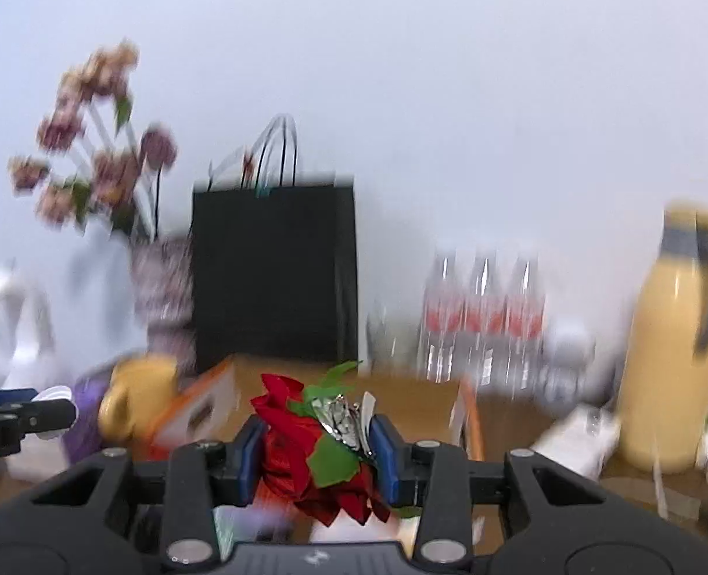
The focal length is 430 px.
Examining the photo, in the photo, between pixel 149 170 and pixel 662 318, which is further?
pixel 149 170

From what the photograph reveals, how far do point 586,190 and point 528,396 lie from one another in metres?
0.332

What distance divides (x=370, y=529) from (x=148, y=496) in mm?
260

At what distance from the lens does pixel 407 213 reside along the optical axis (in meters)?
0.664

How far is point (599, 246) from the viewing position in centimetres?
59.4

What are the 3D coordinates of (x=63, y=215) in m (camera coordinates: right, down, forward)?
(-0.464, -0.127, 0.578)

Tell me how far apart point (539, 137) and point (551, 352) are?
320 millimetres

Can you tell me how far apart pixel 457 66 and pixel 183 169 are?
1.693ft

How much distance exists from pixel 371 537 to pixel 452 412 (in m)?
0.290

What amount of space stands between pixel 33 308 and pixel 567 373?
31.10 inches

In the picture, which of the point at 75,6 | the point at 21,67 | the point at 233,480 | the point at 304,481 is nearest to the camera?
the point at 233,480

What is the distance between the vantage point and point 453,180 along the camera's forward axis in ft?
2.083

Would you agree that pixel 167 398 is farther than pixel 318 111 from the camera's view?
No

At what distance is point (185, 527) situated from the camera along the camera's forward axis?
2.26 inches

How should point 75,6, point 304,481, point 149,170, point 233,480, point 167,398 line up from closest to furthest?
point 233,480, point 304,481, point 167,398, point 149,170, point 75,6

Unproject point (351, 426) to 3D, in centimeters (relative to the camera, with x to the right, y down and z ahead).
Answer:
(-0.1, 4.1, 12.5)

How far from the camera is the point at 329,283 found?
596 millimetres

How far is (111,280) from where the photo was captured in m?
0.848

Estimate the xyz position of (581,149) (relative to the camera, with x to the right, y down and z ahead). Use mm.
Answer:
(349, -215, 572)

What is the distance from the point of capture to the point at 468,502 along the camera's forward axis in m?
0.069

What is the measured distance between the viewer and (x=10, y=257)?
0.947 m

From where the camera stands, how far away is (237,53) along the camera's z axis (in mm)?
675

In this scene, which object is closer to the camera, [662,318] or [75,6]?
[662,318]
